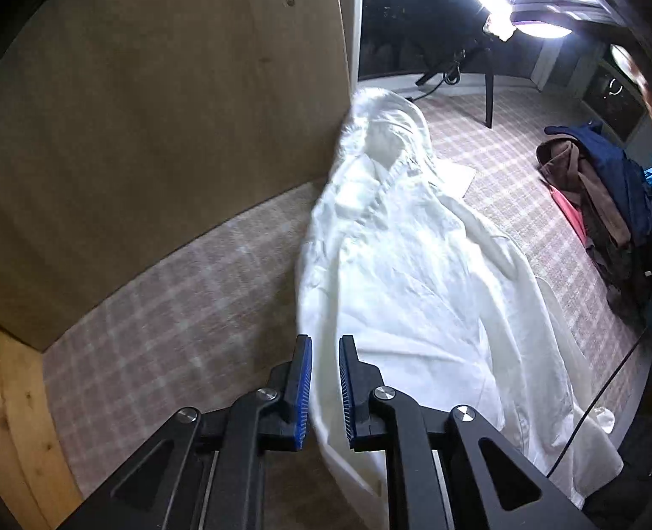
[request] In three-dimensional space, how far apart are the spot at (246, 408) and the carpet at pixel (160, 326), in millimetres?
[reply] About 235 mm
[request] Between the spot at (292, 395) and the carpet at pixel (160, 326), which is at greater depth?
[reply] The carpet at pixel (160, 326)
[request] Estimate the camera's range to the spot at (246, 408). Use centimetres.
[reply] About 6 cm
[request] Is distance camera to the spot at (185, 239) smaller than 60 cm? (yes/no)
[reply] Yes
